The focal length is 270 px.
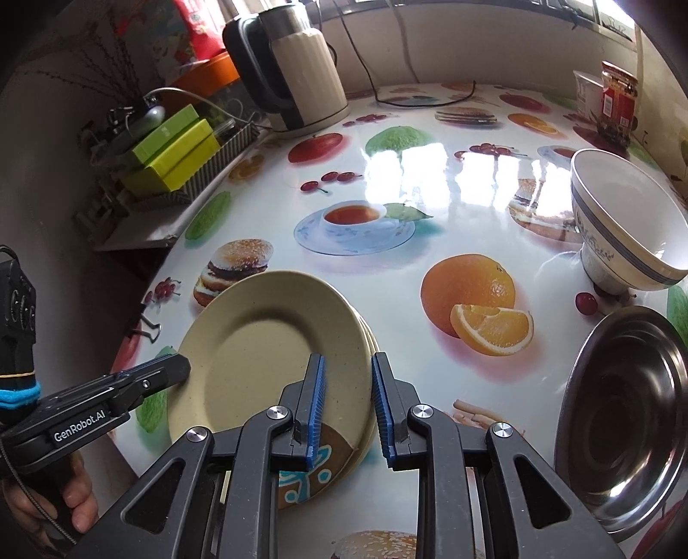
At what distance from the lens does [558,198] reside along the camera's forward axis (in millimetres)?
172

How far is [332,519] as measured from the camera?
0.356 feet

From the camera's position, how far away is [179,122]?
0.351 metres

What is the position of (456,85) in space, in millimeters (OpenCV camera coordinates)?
(230, -419, 379)

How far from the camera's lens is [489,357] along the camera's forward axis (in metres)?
0.133

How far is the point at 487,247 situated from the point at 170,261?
1.192ft

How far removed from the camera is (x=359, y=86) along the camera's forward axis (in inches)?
18.53

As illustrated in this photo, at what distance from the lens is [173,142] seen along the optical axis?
1.169 ft

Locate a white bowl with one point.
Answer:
(628, 224)

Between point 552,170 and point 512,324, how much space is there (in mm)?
195

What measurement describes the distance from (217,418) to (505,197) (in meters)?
0.282

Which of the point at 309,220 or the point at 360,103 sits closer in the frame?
the point at 309,220

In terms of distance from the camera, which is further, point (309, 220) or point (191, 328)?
point (309, 220)

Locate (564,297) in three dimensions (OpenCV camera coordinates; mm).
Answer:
(149, 4, 132)

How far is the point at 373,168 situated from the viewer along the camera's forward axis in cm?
26.3

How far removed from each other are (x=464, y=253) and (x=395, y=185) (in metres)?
0.103

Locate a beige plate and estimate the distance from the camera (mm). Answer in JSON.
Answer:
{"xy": [267, 361], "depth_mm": 149}

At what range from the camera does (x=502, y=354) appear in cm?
13.2

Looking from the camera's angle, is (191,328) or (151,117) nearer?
(191,328)
